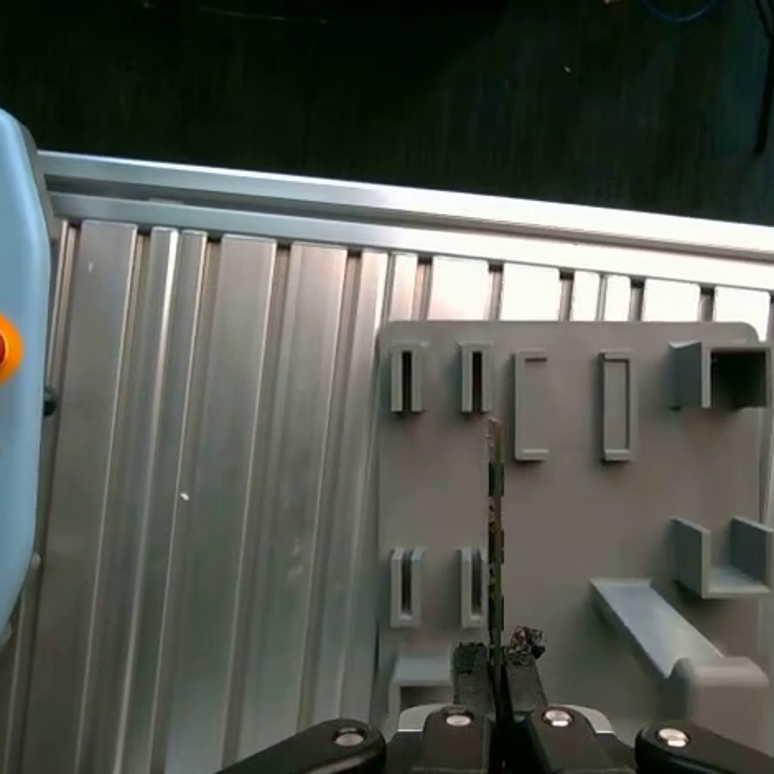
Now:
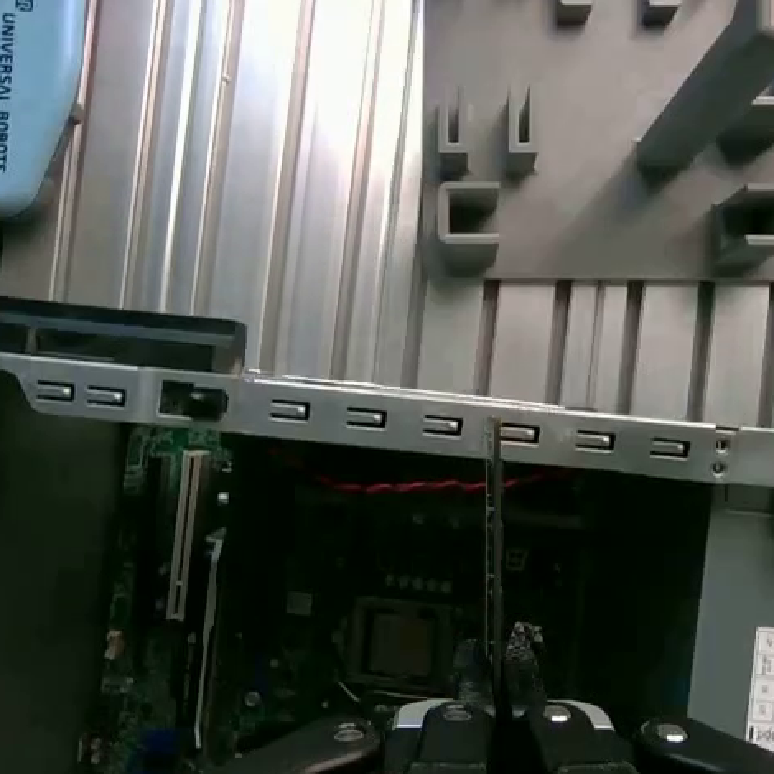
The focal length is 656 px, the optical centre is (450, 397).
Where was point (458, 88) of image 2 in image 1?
[414, 530]
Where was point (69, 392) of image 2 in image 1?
out of view
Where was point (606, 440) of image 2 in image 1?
out of view
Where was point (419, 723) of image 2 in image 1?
on the gripper
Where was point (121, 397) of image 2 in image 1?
out of view
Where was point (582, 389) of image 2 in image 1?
out of view
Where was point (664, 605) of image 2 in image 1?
out of view
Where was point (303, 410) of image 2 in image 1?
out of view
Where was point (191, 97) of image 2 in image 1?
[148, 530]
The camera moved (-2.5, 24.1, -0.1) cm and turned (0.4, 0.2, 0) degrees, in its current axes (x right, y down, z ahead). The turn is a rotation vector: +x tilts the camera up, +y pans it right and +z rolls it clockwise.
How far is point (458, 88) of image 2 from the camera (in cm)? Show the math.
Match in image 1: (414, 530)
Lens distortion: small
Corrected for the turn = (414, 530) rotated by (-0.4, -0.2, 0) degrees = (412, 535)
Shift in y = 535 − 88 = 447 px
Pixels from centre = 535 − 397 = 138 px
Depth = (focal length × move down − pixels from centre × move ahead) / shift = (656 × 24.1 − 138 × (-0.1)) / 447 = (15809.6 − (-13.8)) / 447 = 15823.4 / 447 = 35.4 cm
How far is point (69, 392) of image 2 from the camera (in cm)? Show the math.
Match in image 1: out of view, so can't triangulate
Estimated depth ≈ 18.6 cm
